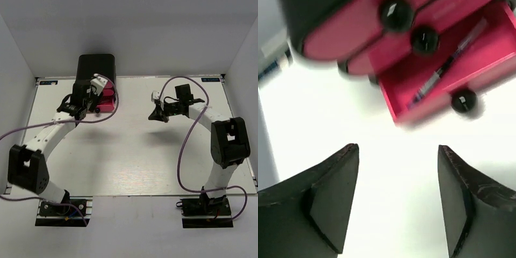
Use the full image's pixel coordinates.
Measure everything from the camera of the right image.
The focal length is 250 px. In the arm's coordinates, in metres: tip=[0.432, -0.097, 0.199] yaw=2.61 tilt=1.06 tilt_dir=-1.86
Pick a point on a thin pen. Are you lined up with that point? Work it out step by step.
Thin pen: at (447, 66)
Where the gripper would land if lowered straight down: (461, 152)
Offset right in the image ≈ -0.009 m
Offset up in the image ≈ 0.105 m
Image right, in the arm's axes = (cos(yaw), sin(yaw)) = (cos(2.61), sin(2.61)) = (-0.862, 0.507)
Image up, in the arm's axes = (-sin(yaw), cos(yaw)) = (-0.507, -0.862)
Move = offset right · image right + offset up · image up = -0.009 · (-0.862, 0.507) + 0.105 · (-0.507, -0.862) = (-0.045, -0.095) m
Goal = tip + move = (0.432, -0.097) + (-0.045, -0.095) = (0.387, -0.192) m
Length of the move = √((-0.045)² + (-0.095)²) = 0.105 m
Lined up (within 0.02 m)? 0.105 ≥ 0.02, so no
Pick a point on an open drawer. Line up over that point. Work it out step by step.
Open drawer: at (498, 51)
Where the gripper would land if lowered straight down: (461, 152)
Offset right in the image ≈ 0.050 m
Offset up in the image ≈ 0.118 m
Image right, in the arm's axes = (cos(yaw), sin(yaw)) = (cos(2.61), sin(2.61)) = (-0.862, 0.507)
Image up, in the arm's axes = (-sin(yaw), cos(yaw)) = (-0.507, -0.862)
Move = offset right · image right + offset up · image up = 0.050 · (-0.862, 0.507) + 0.118 · (-0.507, -0.862) = (-0.103, -0.076) m
Goal = tip + move = (0.432, -0.097) + (-0.103, -0.076) = (0.329, -0.173) m
Length of the move = √((-0.103)² + (-0.076)²) = 0.128 m
Lined up before moving (within 0.02 m)? 0.128 ≥ 0.02, so no
